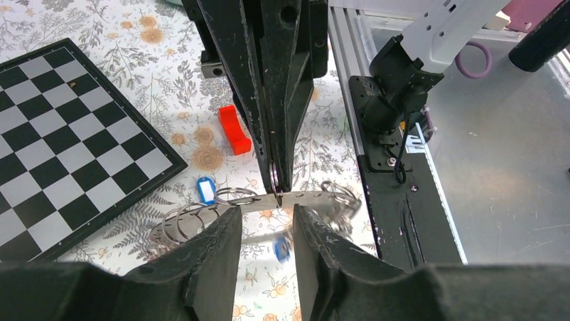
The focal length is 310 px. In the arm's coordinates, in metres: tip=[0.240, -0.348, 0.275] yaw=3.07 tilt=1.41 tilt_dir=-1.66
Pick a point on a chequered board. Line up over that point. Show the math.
Chequered board: pixel (68, 156)
Going straight down, the gripper lands at: (242, 295)
Offset right in the image ≈ -0.238 m
Offset up in the image ≈ 0.165 m
Image right, in the arm's axes = (cos(yaw), sin(yaw)) = (cos(3.07), sin(3.07)) = (-0.997, 0.072)
Image up, in the arm's axes = (-sin(yaw), cos(yaw)) = (-0.072, -0.997)
Move = offset right × image right + offset up × image up = -0.238 × (-0.997, 0.072) + 0.165 × (-0.072, -0.997) = (0.225, -0.182) m
Target = tip + move = (0.240, -0.348) + (0.225, -0.182) = (0.465, -0.530) m
Distance to move = √(0.225² + (-0.182)²) = 0.289 m
Lined up to begin with (within 0.02 m)? 0.289 ≥ 0.02, so no
